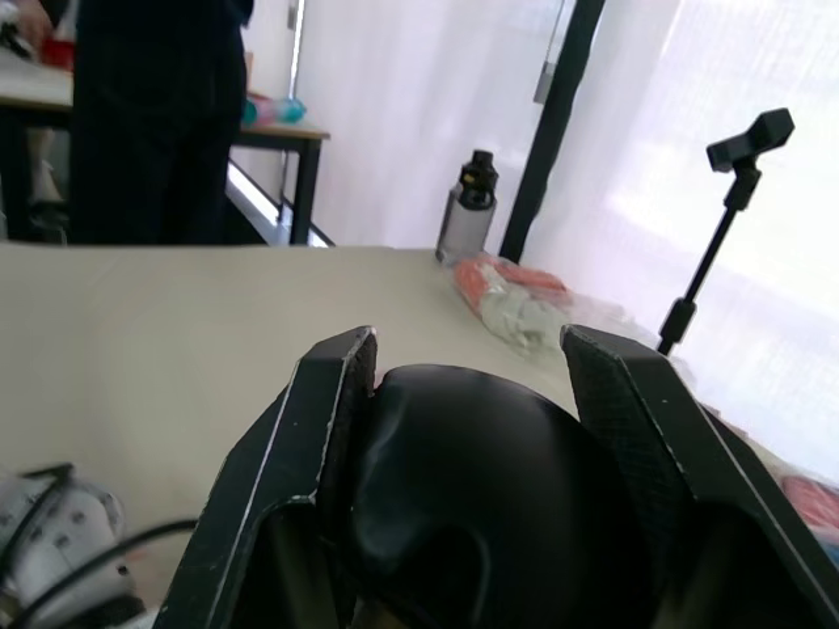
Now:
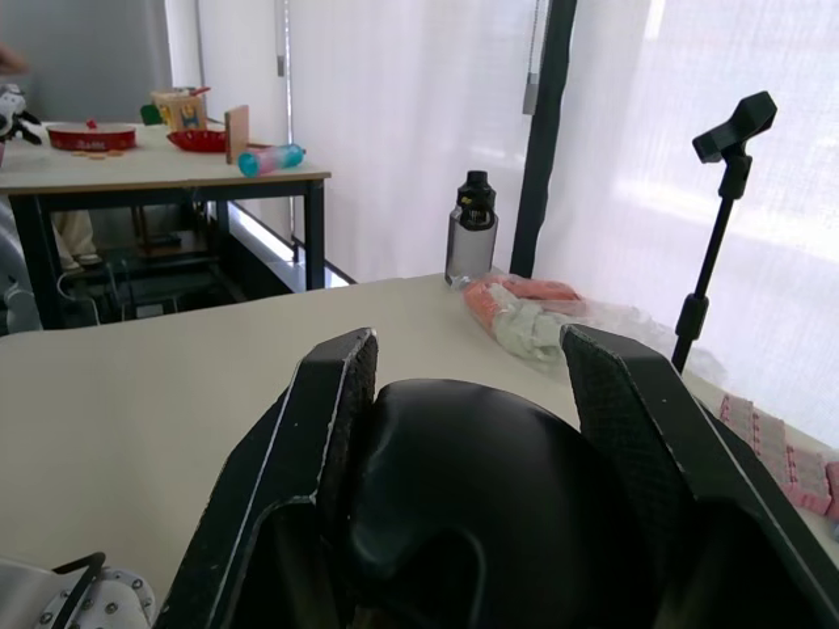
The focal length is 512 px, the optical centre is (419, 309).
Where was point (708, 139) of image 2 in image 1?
[722, 148]
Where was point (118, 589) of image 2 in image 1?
[86, 501]
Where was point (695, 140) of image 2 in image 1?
[709, 148]
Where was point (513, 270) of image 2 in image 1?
[502, 254]
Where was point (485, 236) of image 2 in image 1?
[482, 217]
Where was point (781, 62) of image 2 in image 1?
[797, 87]
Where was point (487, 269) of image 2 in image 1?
[479, 249]
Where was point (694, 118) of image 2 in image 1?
[703, 131]
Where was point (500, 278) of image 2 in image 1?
[492, 260]
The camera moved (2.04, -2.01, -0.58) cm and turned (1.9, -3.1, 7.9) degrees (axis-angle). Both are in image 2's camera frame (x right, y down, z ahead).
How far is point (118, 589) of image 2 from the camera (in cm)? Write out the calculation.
Same point in image 1: (86, 501)
Lens distortion: small
Without the rotation = (86, 501) rotated by (-1.9, 3.1, -7.9) degrees = (149, 556)
Parallax in y = 556 - 589 = -33 px
Pixels from centre = 556 - 309 = 247 px
Depth = (focal length * move down - pixels from centre * move ahead) / parallax = (512 * (-2.01) - 247 * (-0.58)) / (-33) = (-1029.12 - (-143.26)) / (-33) = -885.86 / (-33) = 26.8 cm
